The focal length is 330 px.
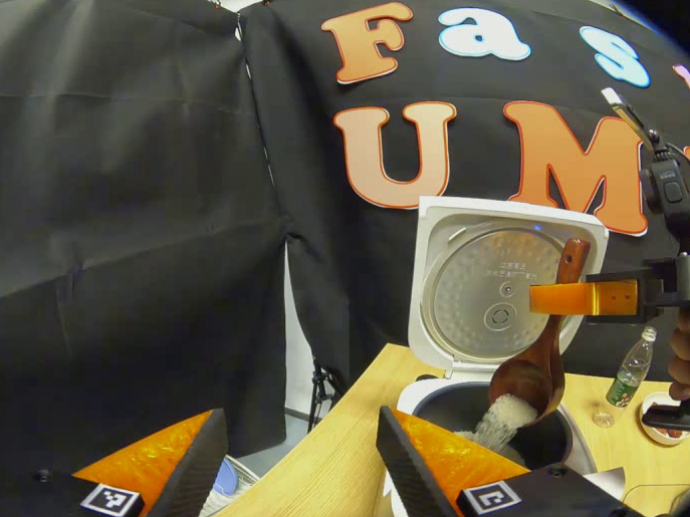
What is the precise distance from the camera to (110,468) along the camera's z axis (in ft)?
0.207

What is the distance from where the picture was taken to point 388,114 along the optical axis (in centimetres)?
74.5

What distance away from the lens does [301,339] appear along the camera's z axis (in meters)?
1.104

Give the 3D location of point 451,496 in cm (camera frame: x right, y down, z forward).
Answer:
(3.7, 7.9, 6.8)

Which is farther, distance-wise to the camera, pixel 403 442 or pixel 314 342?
pixel 314 342

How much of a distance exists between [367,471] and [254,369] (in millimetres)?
662

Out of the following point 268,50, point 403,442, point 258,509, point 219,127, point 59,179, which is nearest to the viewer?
point 403,442

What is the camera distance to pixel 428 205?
33.2 centimetres

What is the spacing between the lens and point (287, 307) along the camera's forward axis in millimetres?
1070

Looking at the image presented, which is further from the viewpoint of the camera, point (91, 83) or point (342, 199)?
point (342, 199)

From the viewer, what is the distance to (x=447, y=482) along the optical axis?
3.01 inches

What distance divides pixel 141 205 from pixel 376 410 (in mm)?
639

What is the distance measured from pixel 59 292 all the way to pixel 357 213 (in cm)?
75.5

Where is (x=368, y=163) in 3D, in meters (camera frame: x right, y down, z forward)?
(0.067, -0.287, 0.818)

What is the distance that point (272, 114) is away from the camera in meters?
0.877

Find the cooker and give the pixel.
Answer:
[490,428]

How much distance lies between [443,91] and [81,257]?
854 millimetres

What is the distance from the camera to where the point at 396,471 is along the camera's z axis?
0.342 ft
